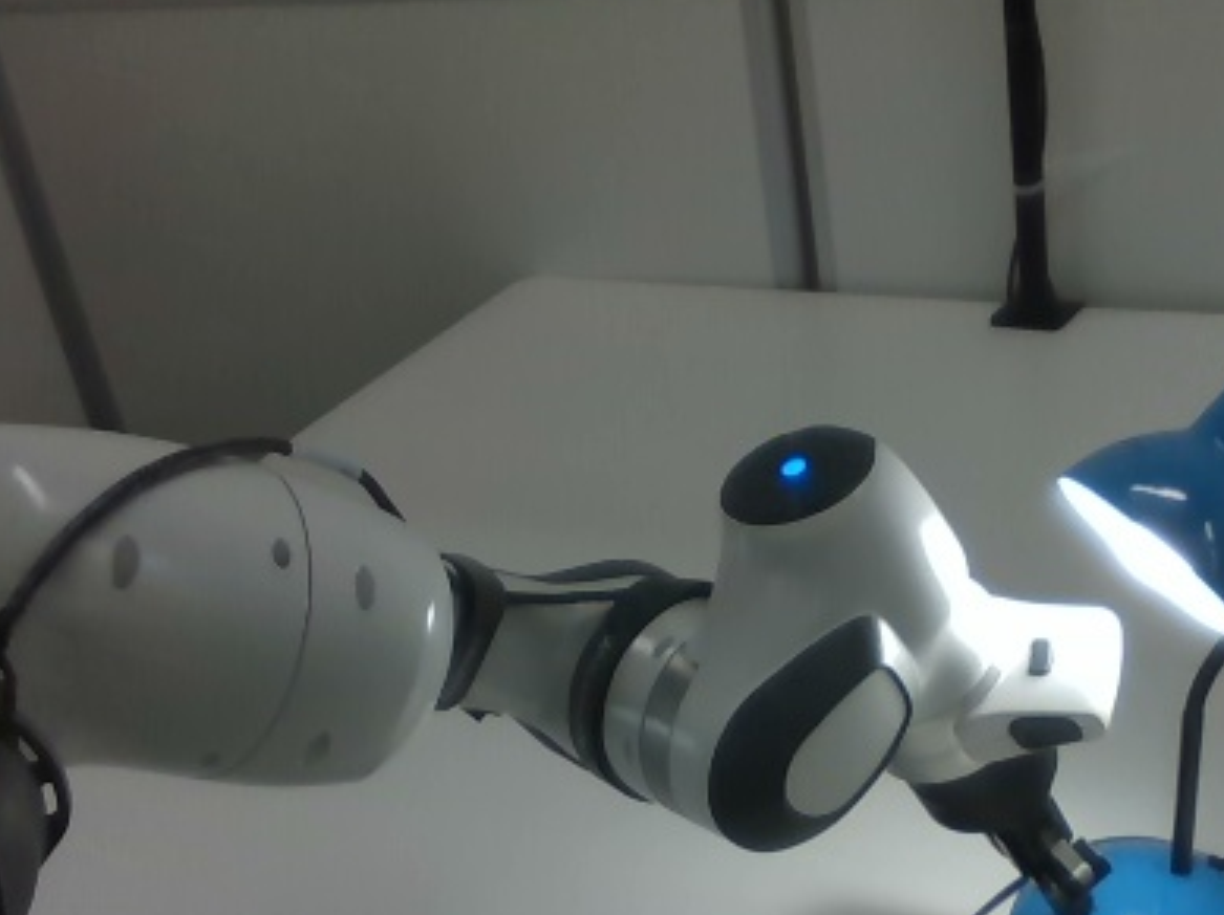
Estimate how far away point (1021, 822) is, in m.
0.93
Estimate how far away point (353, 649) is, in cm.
61.8
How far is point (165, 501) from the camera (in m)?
0.58
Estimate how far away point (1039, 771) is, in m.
0.92
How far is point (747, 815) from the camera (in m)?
0.79
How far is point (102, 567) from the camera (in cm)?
56.6
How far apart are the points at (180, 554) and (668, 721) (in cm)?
26.1
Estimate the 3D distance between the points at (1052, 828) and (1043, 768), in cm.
3.7
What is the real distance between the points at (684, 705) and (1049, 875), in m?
0.29
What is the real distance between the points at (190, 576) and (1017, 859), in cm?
50.9
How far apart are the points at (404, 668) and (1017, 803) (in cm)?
38.1
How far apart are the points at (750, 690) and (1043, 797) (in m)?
0.21
